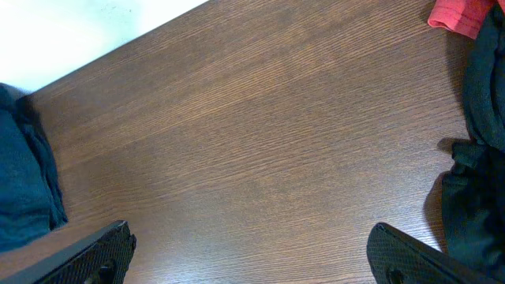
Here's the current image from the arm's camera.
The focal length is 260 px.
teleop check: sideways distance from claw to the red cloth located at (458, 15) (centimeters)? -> Right: 21.7cm
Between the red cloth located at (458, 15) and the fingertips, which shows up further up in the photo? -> The red cloth located at (458, 15)
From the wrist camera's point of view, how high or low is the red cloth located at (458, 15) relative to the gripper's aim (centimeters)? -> Up: 8.1cm
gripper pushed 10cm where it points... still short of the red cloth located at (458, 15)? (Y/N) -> Y
